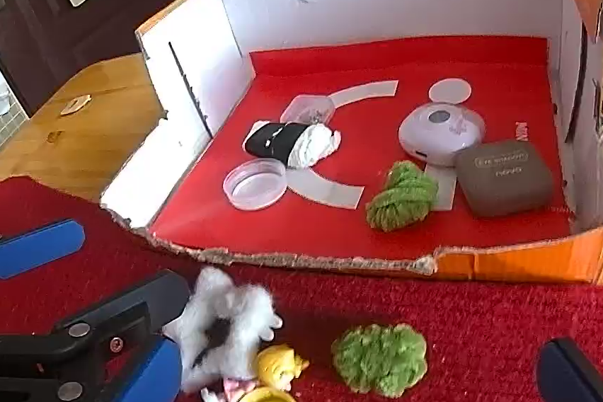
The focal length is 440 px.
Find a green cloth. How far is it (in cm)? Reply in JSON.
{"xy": [408, 193], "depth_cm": 21.9}
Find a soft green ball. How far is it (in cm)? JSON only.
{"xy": [385, 359], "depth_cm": 16.6}
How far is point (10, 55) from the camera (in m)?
0.887
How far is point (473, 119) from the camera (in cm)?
25.4
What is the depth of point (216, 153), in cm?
31.9
